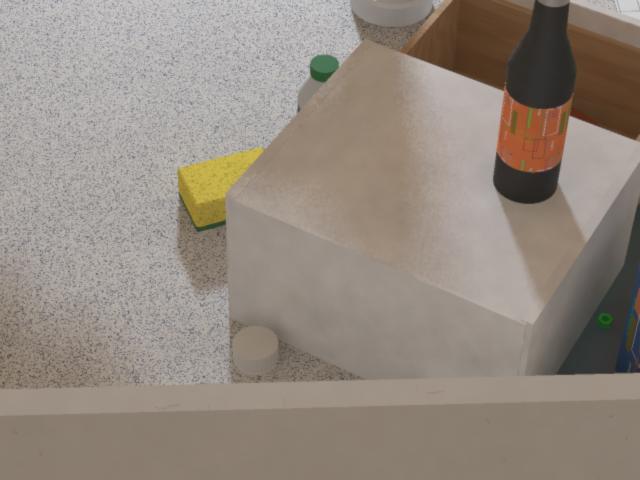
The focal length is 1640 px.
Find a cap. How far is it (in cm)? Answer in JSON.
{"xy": [255, 350], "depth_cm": 156.6}
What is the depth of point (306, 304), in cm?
154.5
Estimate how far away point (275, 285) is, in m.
1.551
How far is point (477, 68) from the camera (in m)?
1.857
